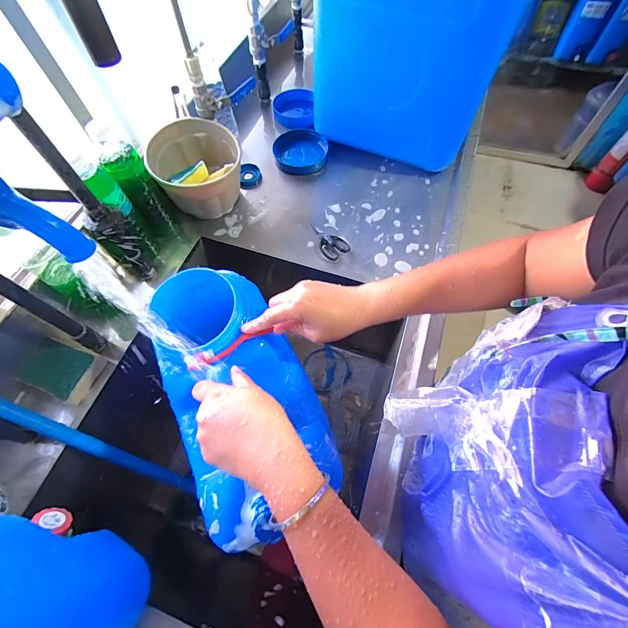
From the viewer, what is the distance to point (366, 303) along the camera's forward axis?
1.210 ft

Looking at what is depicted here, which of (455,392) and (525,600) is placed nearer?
(525,600)

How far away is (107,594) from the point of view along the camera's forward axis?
12.34 inches

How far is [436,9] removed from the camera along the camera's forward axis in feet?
1.508

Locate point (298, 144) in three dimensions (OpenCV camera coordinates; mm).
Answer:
(-36, -388, 725)

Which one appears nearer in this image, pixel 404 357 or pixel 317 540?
pixel 317 540

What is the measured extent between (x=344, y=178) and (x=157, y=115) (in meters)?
0.417

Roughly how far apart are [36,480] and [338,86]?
83.6cm

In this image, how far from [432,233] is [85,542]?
26.68 inches

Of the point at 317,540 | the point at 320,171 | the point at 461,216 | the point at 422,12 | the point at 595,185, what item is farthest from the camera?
the point at 595,185

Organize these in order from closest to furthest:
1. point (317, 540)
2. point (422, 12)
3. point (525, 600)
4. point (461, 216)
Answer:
point (525, 600) < point (317, 540) < point (422, 12) < point (461, 216)

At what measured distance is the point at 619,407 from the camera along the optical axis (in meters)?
0.178

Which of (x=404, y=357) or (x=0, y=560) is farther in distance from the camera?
(x=404, y=357)

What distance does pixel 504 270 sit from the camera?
357mm

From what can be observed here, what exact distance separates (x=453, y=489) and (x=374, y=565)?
0.085m

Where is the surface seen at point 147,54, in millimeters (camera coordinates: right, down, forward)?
(-320, -496, 606)

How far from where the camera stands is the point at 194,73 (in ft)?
1.803

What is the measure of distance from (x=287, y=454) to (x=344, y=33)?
66.1 cm

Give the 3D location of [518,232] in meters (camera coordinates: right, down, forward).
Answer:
(1.142, -0.455, 1.768)

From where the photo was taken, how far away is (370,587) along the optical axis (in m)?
0.235

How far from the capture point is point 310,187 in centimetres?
68.8

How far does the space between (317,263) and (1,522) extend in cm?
50.9

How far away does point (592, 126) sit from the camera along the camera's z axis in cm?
173.2
